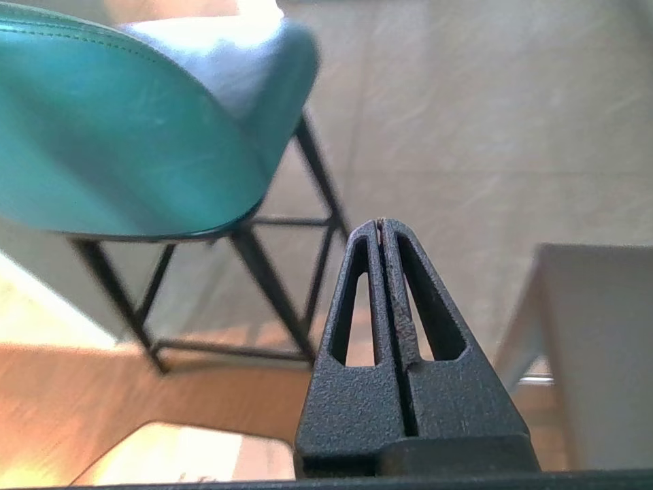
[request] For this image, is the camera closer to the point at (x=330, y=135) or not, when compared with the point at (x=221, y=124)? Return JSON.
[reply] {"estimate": false}
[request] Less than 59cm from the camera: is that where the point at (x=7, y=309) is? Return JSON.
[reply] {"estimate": false}
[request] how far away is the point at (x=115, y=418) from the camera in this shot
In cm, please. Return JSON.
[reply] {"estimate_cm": 99.2}
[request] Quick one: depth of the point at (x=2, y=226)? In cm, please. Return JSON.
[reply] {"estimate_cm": 79.5}
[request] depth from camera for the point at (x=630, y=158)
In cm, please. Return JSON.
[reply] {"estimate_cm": 118.9}
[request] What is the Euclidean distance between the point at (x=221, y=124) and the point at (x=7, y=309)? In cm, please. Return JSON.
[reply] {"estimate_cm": 115.1}
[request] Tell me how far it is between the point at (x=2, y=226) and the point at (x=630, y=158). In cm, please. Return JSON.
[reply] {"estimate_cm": 150.3}
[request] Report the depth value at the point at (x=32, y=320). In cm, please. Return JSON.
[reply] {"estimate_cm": 119.1}
